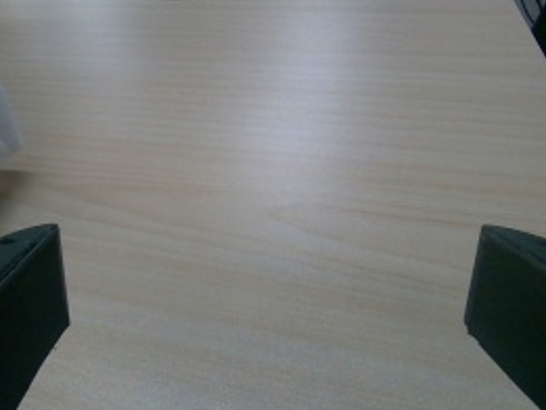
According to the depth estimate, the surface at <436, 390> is thirteen centimetres from the camera.
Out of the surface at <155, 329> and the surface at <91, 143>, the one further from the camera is the surface at <91, 143>.
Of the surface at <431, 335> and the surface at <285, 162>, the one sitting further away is the surface at <285, 162>.
